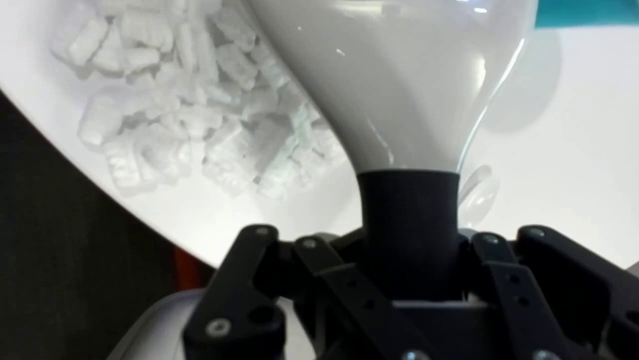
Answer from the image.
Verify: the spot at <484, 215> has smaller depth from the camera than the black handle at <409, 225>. No.
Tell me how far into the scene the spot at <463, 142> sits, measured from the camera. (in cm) Relative to the camera, the spot at <463, 142> sits at a depth of 12.8 centimetres.
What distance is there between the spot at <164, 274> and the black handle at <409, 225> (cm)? From the spot at <164, 274> to the black handle at <409, 225> it is 108.3 centimetres.
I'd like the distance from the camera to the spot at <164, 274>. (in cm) Looking through the camera, the spot at <164, 274> is about 105.8 centimetres away.
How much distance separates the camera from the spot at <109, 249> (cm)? Relative to the camera, the spot at <109, 249> sits at a depth of 98.0 centimetres.
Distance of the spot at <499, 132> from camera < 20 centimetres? No.
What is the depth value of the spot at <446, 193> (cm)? From where the picture was taken, the spot at <446, 193> is about 12.7 centimetres away.
